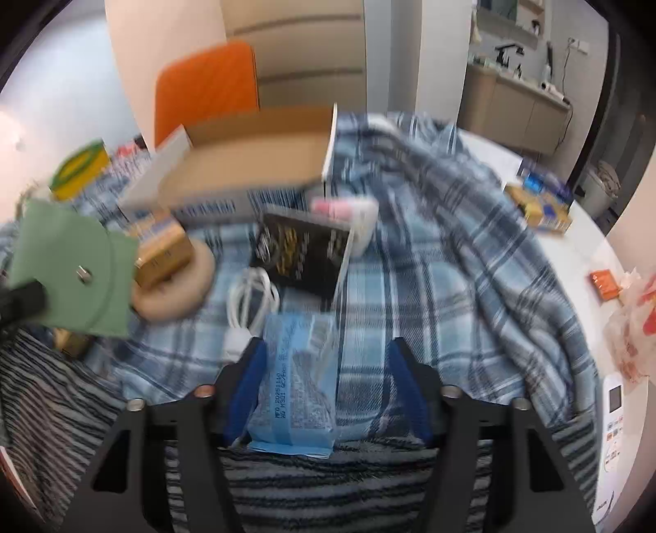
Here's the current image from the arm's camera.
The spot at pixel (363, 144) or the spot at pixel (231, 370), farther from camera?

spot at pixel (363, 144)

How much more distant from the viewpoint is the spot at pixel (366, 185) than the spot at pixel (438, 174)? (Unit: millimeters) Number only.

33

Find the depth of the spot at pixel (455, 310). (Unit: millimeters) Number only.

149

distance camera the spot at pixel (445, 187)
(Unit: millimeters) Number only.

196

The spot at pixel (294, 200) — depth? (Unit: millimeters) Number only.

187

Taking depth into account, what's the distance between the spot at pixel (366, 185) and the spot at pixel (438, 174)? (Unit: millimeters) Number only.

71

